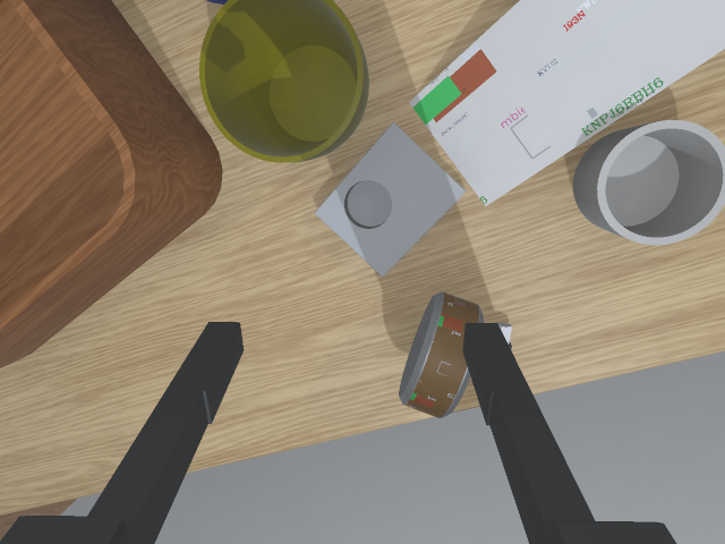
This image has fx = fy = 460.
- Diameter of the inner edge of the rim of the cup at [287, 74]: 9.3 cm
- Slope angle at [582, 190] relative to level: 89 deg
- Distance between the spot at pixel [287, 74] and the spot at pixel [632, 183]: 26.0 cm
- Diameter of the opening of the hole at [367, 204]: 3.6 cm
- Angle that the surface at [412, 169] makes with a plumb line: 90 deg
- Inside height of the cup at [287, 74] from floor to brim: 7.6 cm
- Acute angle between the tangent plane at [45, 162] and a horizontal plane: 0 deg
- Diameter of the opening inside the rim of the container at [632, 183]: 6.4 cm
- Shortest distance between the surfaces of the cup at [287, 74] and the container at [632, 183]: 14.9 cm
